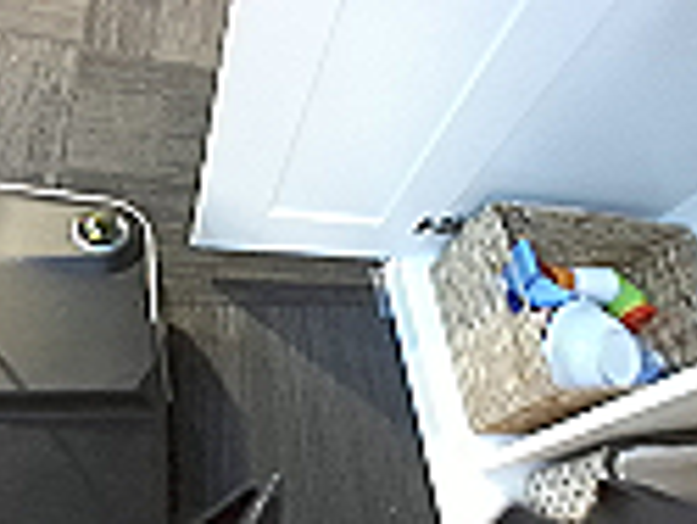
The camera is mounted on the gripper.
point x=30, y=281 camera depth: 19.4 inches
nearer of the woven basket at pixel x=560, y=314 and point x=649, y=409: Point x=649, y=409
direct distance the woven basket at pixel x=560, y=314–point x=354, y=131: 18.5 inches
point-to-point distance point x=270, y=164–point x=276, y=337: 12.3 inches
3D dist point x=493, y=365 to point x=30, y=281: 23.5 inches
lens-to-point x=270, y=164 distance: 26.8 inches
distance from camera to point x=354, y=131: 25.7 inches
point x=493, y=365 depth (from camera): 28.3 inches
